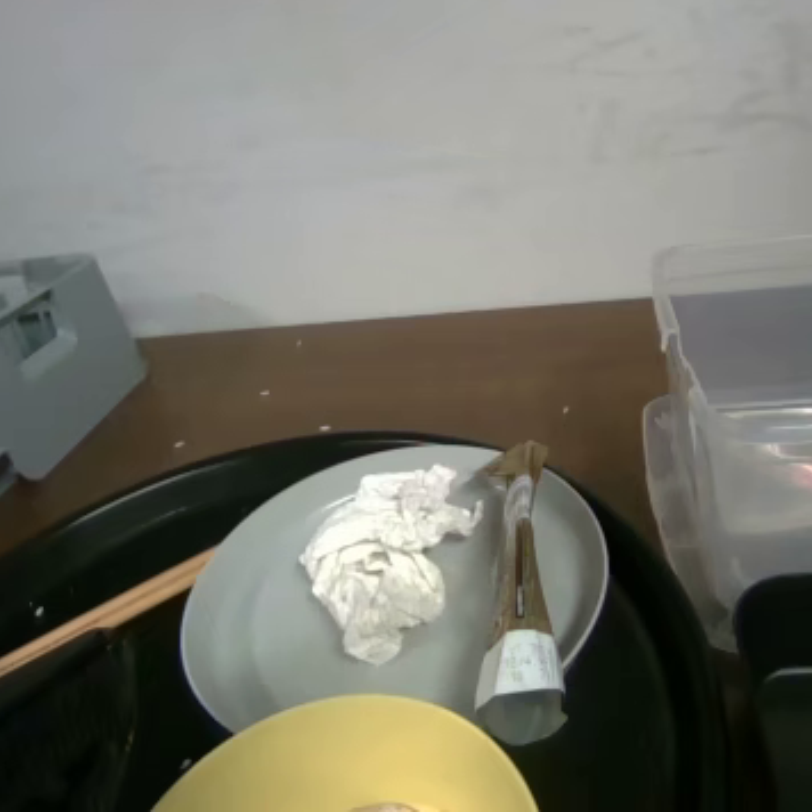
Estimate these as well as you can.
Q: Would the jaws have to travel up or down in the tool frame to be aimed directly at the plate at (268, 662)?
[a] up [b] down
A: [b] down
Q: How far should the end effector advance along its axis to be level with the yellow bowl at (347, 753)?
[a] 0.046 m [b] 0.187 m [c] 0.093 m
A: [c] 0.093 m
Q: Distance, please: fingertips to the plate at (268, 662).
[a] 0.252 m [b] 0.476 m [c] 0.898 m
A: [a] 0.252 m
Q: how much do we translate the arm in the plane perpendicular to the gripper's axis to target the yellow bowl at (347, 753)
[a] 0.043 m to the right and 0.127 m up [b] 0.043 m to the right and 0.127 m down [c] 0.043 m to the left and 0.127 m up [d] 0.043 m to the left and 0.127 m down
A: [d] 0.043 m to the left and 0.127 m down
